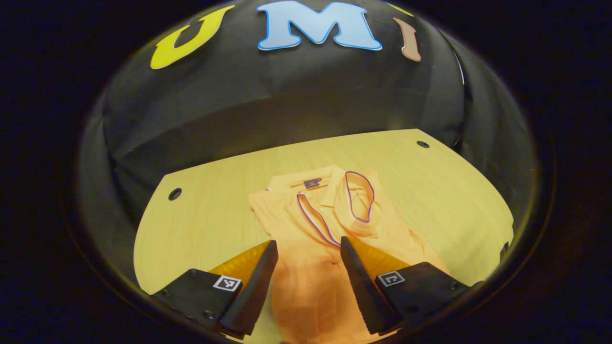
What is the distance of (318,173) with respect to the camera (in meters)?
0.357

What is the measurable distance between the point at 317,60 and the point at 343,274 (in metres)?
0.573

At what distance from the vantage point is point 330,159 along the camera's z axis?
42.6cm

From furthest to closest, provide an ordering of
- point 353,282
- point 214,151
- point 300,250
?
point 214,151 → point 300,250 → point 353,282

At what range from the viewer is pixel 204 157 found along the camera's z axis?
1.546 feet

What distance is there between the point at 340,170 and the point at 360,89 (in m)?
0.342

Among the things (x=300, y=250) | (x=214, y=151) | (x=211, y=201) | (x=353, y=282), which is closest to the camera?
(x=353, y=282)

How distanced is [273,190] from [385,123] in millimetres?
529

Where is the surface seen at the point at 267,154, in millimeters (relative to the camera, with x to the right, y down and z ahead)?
(-124, -79, 476)

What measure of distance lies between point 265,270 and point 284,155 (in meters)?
0.397

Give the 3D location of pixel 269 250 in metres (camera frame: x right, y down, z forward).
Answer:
(-0.032, 0.076, 0.120)

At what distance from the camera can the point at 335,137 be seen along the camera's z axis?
1.748 feet

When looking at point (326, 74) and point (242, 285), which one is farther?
point (326, 74)

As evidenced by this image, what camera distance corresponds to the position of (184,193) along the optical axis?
1.146ft

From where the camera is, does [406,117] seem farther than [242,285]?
Yes

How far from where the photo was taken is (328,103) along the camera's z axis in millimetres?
443

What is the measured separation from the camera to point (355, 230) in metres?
0.225

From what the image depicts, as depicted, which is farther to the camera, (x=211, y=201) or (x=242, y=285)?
(x=211, y=201)

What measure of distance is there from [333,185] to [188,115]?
50.8 cm

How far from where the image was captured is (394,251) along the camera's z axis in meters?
0.184

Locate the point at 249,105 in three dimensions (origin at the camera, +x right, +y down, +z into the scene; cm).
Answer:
(-17.1, -24.4, 39.9)

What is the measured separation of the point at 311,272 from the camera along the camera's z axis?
18.3cm

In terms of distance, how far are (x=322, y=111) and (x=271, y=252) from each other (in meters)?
0.474
